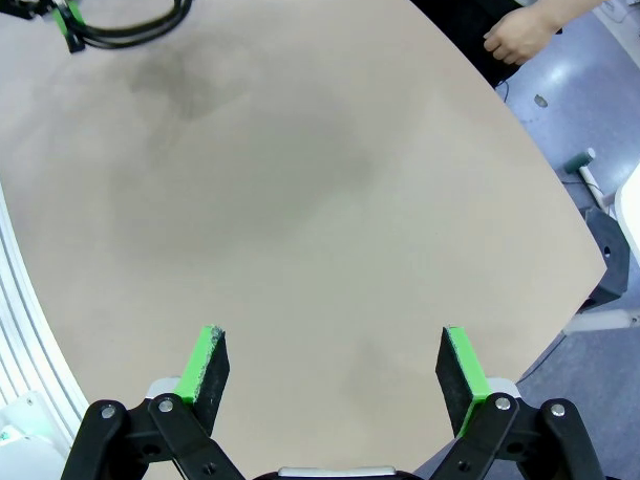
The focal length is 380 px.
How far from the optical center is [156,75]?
38.7 centimetres

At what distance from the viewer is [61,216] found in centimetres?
33.5

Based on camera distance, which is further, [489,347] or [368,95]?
[368,95]

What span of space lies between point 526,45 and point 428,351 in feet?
1.726

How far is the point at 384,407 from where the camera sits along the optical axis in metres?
0.335

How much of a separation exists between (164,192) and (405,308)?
26.6cm

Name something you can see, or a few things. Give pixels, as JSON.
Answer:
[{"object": "held cable", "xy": [140, 12]}]

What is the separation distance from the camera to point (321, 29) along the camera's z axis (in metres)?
0.432

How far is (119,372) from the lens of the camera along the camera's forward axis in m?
0.309

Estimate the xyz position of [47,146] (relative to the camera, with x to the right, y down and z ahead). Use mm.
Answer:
(-315, -110, 350)

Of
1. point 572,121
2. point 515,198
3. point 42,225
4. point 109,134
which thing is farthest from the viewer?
point 572,121

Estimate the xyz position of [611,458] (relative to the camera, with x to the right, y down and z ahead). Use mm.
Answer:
(1399, 1041, 1193)

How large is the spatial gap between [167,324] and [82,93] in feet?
0.975

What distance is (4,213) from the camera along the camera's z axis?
46.0 centimetres

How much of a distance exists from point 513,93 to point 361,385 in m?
1.749

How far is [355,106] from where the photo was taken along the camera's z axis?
40.8cm

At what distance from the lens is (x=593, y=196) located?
4.840ft

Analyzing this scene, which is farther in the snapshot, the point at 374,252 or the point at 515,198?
the point at 515,198
